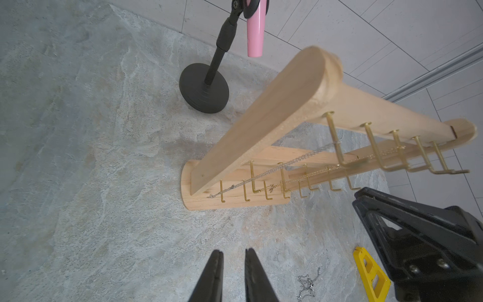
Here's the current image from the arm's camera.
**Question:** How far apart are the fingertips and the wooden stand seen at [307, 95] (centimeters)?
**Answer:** 8.6 centimeters

